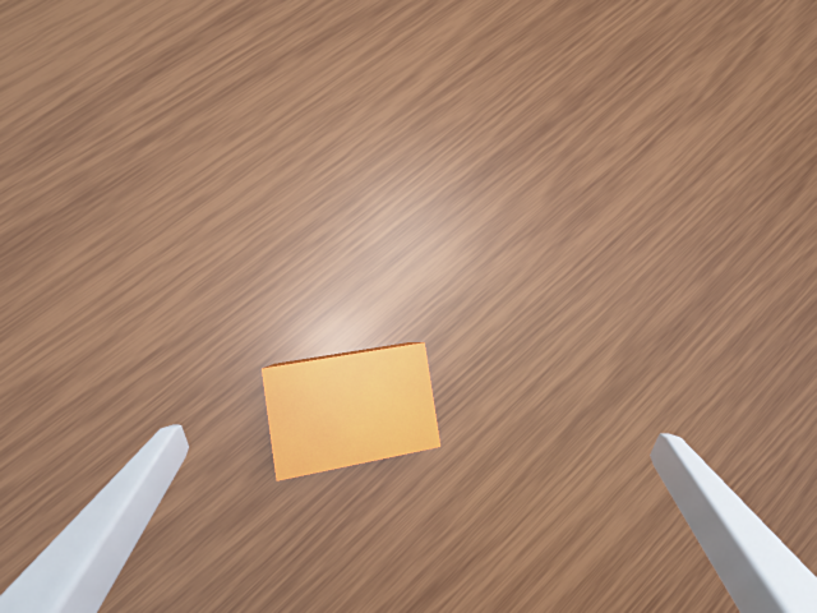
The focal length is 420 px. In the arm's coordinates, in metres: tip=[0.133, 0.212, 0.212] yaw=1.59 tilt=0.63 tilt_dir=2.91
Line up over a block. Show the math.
Block: pixel (349, 409)
Spot straight below the gripper: (369, 383)
Offset right in the image ≈ -0.009 m
Offset up in the image ≈ -0.013 m
Image right, in the arm's axes = (cos(yaw), sin(yaw)) = (cos(1.59), sin(1.59)) = (-0.019, 1.000)
Image up, in the arm's axes = (-sin(yaw), cos(yaw)) = (-1.000, -0.019)
Move = offset right · image right + offset up · image up = -0.009 · (-0.019, 1.000) + (-0.013) · (-1.000, -0.019) = (0.013, -0.009) m
Target = tip + move = (0.133, 0.212) + (0.013, -0.009) = (0.146, 0.203) m
Length of the move = √(0.013² + (-0.009)²) = 0.016 m
Lined up to begin with (within 0.02 m)? 0.016 < 0.02, so yes
